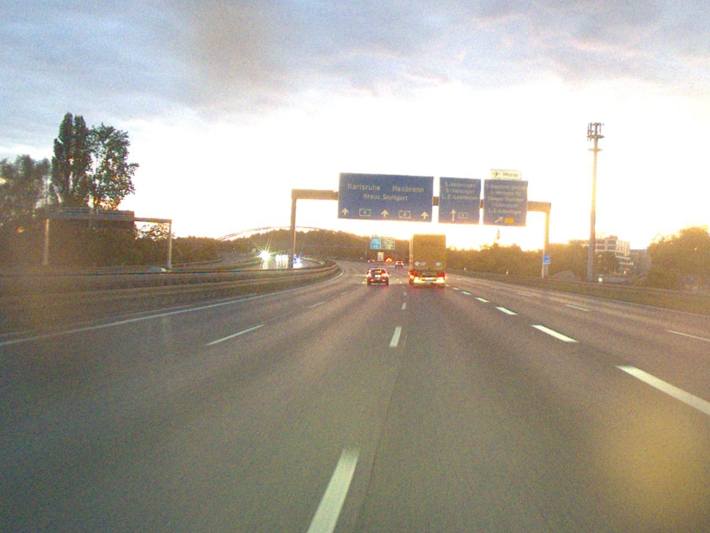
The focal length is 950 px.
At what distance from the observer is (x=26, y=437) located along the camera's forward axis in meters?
8.84

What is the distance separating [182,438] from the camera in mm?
8735

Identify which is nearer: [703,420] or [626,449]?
[626,449]

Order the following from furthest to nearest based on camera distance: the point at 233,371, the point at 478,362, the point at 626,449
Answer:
the point at 478,362
the point at 233,371
the point at 626,449

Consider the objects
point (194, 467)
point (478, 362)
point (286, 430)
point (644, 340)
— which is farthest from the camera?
point (644, 340)

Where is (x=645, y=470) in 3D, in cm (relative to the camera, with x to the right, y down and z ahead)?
(227, 152, 729)

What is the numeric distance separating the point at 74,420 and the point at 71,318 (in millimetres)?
18567

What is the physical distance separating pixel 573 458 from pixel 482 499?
1712 mm

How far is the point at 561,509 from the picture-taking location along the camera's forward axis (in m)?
6.01

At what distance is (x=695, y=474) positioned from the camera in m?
7.02

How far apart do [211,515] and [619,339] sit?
16.5 meters

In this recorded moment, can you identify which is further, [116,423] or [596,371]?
[596,371]

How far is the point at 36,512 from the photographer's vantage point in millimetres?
6107

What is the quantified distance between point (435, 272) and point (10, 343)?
54.6 meters

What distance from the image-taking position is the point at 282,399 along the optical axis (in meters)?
11.4

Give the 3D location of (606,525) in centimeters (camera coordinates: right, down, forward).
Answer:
(153, 150, 570)

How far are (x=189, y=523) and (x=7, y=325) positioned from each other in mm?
20145

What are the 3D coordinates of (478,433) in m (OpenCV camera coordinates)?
(1.16, 1.50, 8.89)

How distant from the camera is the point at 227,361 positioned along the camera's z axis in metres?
15.9

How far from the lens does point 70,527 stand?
5751 mm

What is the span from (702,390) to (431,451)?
5.68 m

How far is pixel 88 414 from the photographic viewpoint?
10.2 metres
